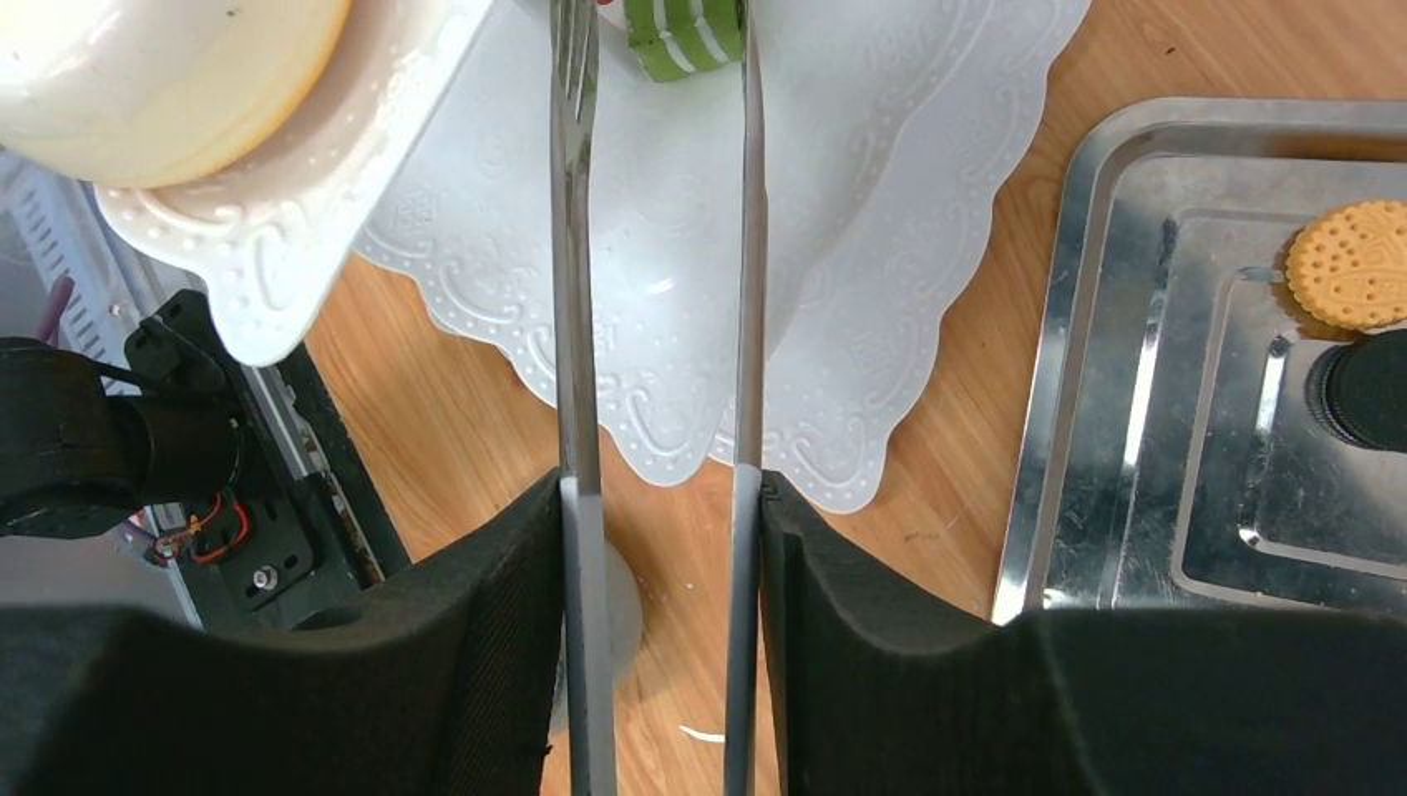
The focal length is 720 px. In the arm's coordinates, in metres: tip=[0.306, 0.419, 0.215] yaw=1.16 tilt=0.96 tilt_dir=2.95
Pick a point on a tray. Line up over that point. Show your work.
Tray: pixel (1198, 501)
Where the gripper would land: (800, 462)
Error right in the picture ≈ 0.159 m
Error up in the picture ≈ -0.014 m
Picture right, in the arm's axes = (cos(yaw), sin(yaw)) = (cos(1.16), sin(1.16)) = (0.399, 0.917)
Picture up, in the arm's axes = (-sin(yaw), cos(yaw)) = (-0.917, 0.399)
Move = error right × picture right + error up × picture up = 0.159 × (0.399, 0.917) + (-0.014) × (-0.917, 0.399) = (0.076, 0.140) m
Target = tip + move = (0.306, 0.419) + (0.076, 0.140) = (0.382, 0.559) m
Length of the move = √(0.076² + 0.140²) = 0.159 m
Lined up to begin with (within 0.02 m)? 0.159 ≥ 0.02, so no
